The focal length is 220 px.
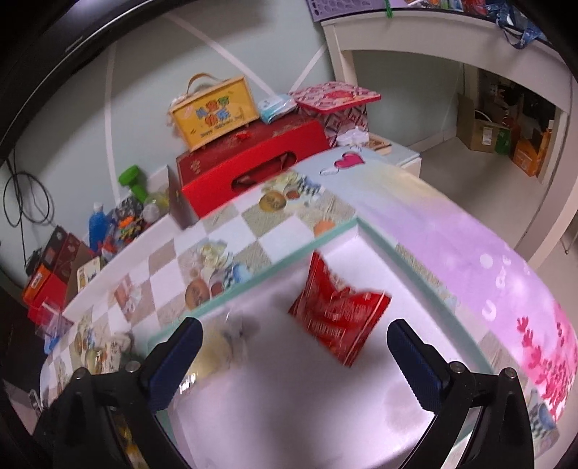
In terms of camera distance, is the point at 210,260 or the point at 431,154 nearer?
the point at 210,260

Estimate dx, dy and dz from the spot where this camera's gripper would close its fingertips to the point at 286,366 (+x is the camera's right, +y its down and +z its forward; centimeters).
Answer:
(-0.7, 6.7, 5.7)

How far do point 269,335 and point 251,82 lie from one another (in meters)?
0.656

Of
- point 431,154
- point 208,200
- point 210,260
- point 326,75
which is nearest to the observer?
point 210,260

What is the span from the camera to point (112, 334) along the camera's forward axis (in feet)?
0.856

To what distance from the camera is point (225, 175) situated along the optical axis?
1.332 ft

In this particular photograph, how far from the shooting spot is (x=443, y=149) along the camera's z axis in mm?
1019

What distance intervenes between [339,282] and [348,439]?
14.0cm

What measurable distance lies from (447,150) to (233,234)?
1373 mm

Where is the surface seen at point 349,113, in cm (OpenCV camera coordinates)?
(15.2, -37.9, 49.6)

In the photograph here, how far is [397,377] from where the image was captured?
151 mm

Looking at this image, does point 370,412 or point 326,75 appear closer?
point 370,412

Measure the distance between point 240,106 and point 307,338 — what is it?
0.536m

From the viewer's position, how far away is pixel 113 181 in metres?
0.468

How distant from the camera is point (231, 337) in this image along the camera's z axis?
0.200 metres

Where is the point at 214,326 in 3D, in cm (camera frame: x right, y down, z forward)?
(-7.8, 7.2, 20.5)

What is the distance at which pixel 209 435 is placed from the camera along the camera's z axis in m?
0.157

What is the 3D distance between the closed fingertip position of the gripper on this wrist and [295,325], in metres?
0.085

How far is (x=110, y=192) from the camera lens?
1.576ft

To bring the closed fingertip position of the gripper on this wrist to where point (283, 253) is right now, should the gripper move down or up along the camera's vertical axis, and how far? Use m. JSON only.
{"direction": "up", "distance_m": 0.037}

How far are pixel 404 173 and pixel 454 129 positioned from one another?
4.621 ft

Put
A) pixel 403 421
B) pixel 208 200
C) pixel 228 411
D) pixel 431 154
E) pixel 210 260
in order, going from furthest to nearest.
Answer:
1. pixel 431 154
2. pixel 208 200
3. pixel 210 260
4. pixel 228 411
5. pixel 403 421

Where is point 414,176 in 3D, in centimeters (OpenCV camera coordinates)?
(18.7, -12.0, 29.3)

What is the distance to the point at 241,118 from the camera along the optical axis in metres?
0.475

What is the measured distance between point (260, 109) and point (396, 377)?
1.946 ft

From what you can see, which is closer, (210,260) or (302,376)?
(302,376)

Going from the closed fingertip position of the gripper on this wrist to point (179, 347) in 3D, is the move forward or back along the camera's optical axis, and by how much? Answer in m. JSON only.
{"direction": "back", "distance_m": 0.050}
